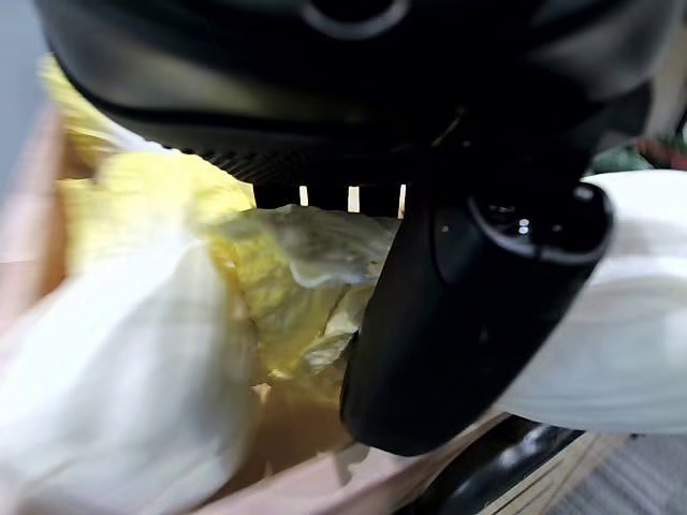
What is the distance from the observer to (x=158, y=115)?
2.04 inches

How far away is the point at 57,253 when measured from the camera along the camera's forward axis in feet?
0.496

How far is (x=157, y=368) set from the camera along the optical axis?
0.087 metres

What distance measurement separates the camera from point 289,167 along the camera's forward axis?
7.2 cm

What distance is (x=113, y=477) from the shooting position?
84 mm

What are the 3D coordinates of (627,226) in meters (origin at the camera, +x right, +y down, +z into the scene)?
(0.067, -0.011, 0.082)

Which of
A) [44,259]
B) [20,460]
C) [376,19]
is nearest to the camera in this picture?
[376,19]

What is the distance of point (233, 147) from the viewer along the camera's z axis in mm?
61

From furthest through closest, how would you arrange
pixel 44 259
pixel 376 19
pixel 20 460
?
pixel 44 259 > pixel 20 460 > pixel 376 19

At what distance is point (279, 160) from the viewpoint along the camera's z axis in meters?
0.067

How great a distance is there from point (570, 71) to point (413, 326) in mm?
45

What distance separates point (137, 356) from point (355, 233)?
6.7 centimetres

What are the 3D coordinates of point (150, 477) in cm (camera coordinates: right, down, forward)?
(-5.7, 5.7, 8.9)

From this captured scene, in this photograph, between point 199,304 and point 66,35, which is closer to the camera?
point 66,35

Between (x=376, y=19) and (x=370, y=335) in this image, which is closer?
(x=376, y=19)

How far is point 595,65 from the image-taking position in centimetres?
4.3

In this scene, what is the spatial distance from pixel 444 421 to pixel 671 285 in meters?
0.063

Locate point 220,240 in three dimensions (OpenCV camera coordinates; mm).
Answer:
(-41, -8, 96)

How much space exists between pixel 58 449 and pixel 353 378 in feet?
0.235

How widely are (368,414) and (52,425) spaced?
75 mm

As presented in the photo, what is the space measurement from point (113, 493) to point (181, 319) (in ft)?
0.156

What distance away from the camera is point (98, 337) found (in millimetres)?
83

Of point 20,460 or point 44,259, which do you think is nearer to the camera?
point 20,460
